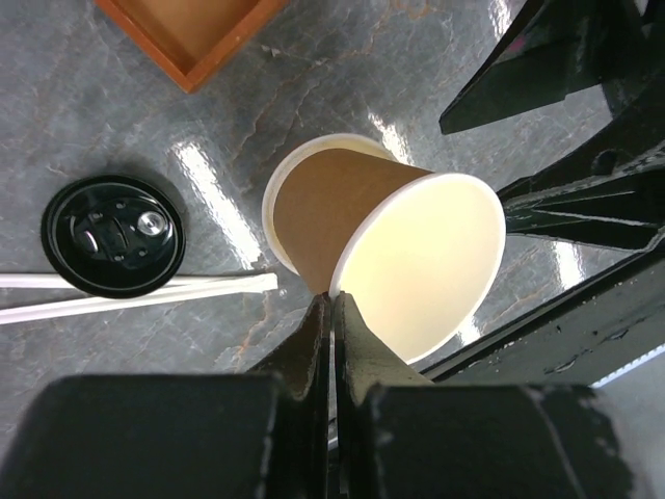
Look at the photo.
How far is the point at <25, 301> from where the picture was taken? Round it.
Answer:
30 cm.
depth from camera for the point at <478, 301>
Round it.
Answer:
19 cm.
How much distance separates the camera from the point at <244, 226>? Round it.
Answer:
32 cm.
the point at <401, 136> further than 76 cm from cam
Answer:
No.
